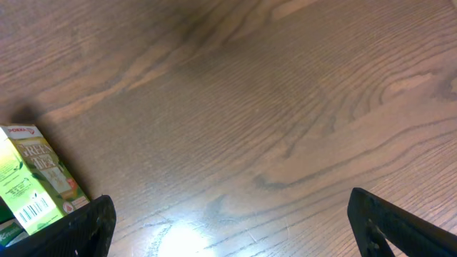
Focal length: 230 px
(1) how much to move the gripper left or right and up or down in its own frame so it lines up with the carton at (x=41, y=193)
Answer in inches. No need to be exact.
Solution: Left 8 in; down 4 in.
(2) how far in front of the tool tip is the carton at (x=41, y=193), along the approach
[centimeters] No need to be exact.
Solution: 11 cm.
